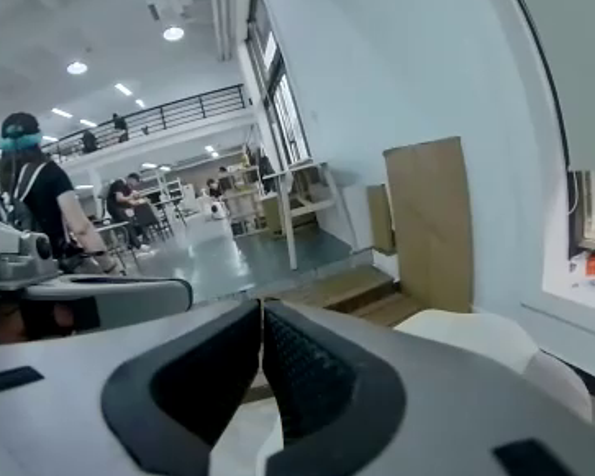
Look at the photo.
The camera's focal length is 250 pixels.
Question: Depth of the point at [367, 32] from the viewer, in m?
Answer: 1.141 m

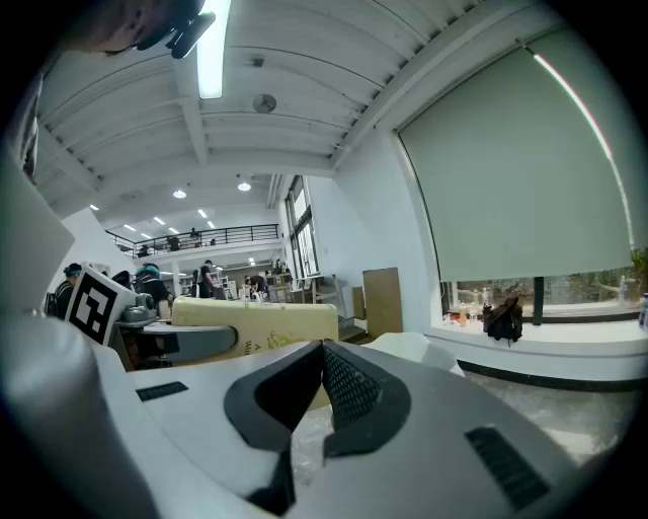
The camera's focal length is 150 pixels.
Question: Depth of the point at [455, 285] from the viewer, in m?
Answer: 1.283 m

